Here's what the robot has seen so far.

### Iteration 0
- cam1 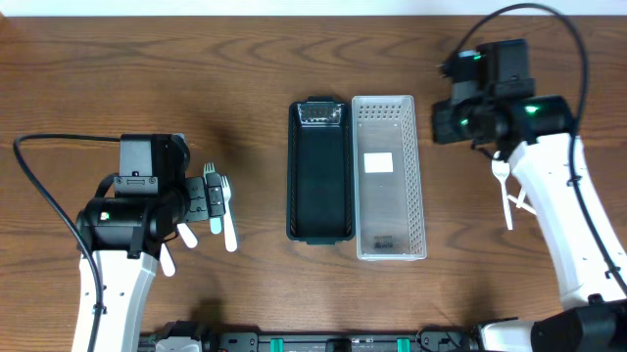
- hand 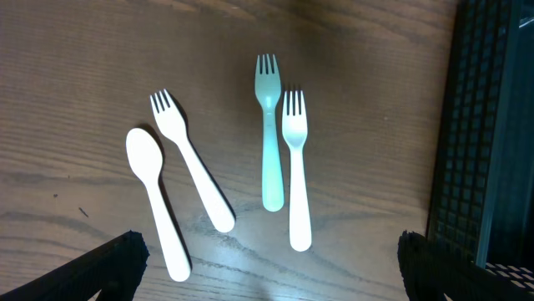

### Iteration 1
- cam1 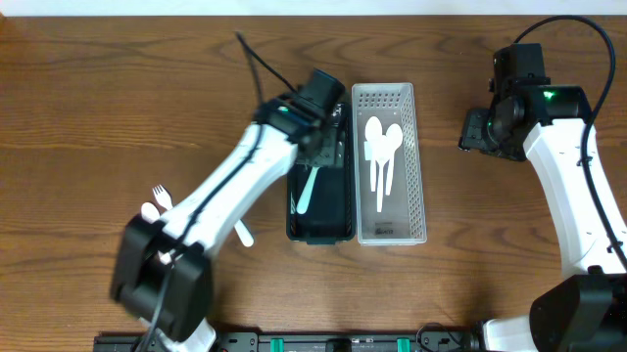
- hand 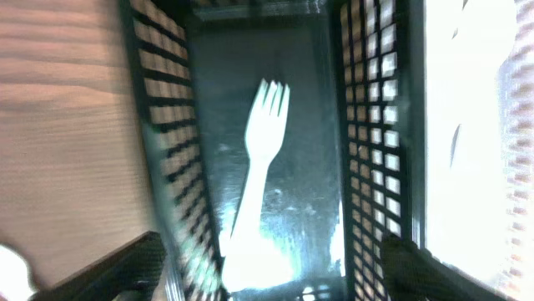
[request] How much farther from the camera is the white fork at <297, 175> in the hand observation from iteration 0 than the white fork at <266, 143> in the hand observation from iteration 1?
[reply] 7.8 cm.
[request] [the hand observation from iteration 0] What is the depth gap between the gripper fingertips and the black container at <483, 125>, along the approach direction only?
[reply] About 13.5 cm.
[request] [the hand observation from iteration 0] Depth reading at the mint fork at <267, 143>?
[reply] About 27.9 cm.
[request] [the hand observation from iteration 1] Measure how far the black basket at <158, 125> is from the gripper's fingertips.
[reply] About 7.6 cm.
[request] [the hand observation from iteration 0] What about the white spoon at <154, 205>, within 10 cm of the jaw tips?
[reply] Nope.
